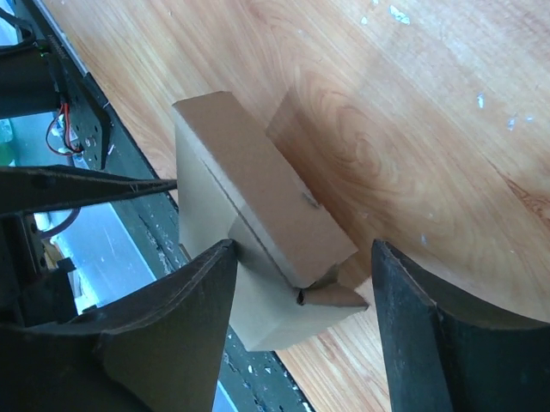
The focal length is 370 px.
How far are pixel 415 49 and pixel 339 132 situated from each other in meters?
0.044

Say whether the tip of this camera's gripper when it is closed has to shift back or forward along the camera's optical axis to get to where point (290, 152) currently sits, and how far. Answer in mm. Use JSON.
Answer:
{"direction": "forward", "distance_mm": 26}

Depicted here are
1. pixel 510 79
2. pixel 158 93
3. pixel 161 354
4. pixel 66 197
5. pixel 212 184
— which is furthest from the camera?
pixel 158 93

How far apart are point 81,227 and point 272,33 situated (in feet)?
1.674

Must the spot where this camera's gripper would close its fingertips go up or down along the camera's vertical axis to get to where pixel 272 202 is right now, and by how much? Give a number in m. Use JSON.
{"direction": "up", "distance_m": 0.019}

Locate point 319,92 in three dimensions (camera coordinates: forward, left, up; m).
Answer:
(0.149, -0.018, 0.046)

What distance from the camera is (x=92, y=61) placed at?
323mm

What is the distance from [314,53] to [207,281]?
0.317 ft

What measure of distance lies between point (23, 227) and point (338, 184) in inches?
6.71

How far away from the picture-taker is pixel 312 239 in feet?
0.436

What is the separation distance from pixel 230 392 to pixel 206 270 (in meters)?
0.270

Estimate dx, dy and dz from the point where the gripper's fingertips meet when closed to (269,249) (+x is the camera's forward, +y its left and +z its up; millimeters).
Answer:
(-18, 7, 2)

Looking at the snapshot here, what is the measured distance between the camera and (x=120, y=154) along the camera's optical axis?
13.45 inches

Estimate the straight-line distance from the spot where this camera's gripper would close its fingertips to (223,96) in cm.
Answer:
6.8

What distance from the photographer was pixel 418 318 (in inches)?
3.15

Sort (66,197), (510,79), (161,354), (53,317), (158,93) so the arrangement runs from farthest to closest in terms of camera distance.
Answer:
(158,93) → (53,317) → (66,197) → (510,79) → (161,354)

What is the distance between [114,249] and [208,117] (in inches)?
14.49

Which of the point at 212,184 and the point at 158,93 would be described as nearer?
the point at 212,184

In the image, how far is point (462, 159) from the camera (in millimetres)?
114

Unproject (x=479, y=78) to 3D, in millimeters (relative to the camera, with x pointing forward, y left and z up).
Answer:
(102, -60, 37)

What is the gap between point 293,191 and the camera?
14.0 cm

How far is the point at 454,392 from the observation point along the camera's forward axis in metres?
0.062

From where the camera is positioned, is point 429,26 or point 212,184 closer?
point 429,26

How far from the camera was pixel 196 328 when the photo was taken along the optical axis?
9.7 cm

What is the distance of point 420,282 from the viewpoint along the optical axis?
0.092 meters

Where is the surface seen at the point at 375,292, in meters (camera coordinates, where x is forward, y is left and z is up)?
(0.129, -0.036, -0.031)

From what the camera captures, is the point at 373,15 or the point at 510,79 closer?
the point at 510,79
